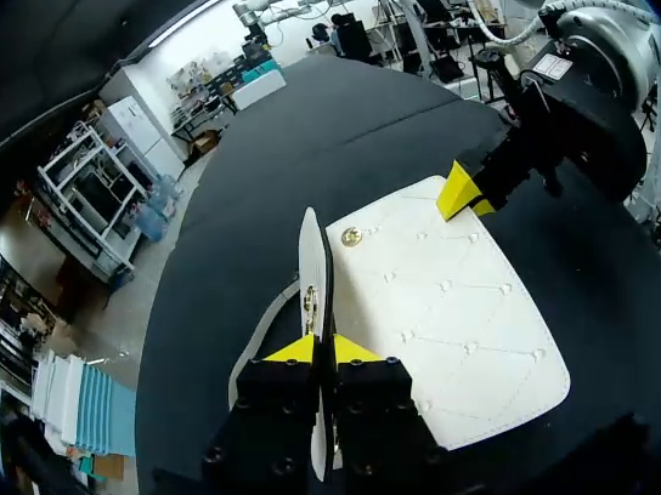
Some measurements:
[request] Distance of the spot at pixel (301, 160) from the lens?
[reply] ~46.9 centimetres
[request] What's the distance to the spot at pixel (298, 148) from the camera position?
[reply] ~51.5 centimetres
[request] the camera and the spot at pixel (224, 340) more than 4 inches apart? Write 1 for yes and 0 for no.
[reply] 1
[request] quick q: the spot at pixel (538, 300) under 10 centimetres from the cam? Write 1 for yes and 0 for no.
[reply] 0
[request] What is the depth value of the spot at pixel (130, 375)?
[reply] ~141.7 centimetres
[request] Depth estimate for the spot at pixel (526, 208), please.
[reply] ~21.2 centimetres
